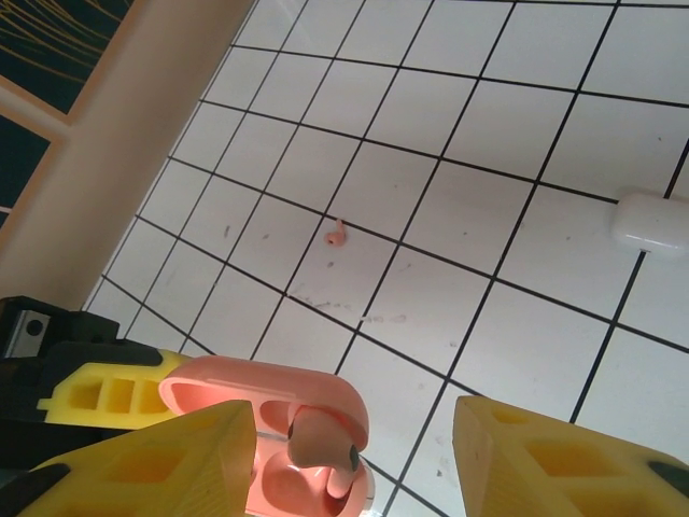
distance camera to the white case at <650, 221> ... 33.2 cm.
the spot at <140, 111> depth ... 65.3 cm.
camera-to-spot at <662, 431> distance ... 30.4 cm.
distance the white case at <650, 221> to the spot at <342, 231> ... 27.7 cm.
distance from camera to the spot at <538, 419> ... 7.7 cm.
